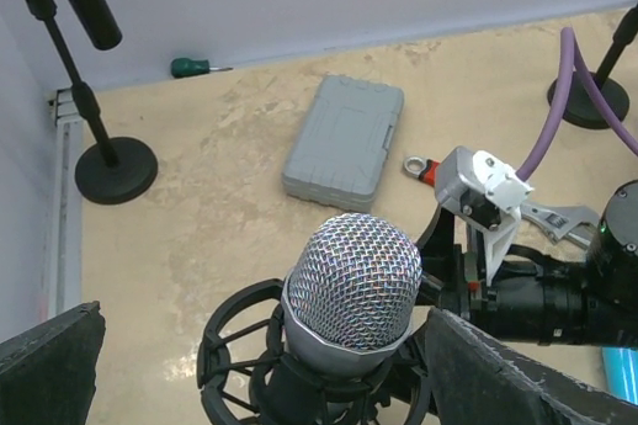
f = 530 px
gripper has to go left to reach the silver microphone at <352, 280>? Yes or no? No.
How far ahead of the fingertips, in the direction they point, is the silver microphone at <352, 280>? 0.021 m.
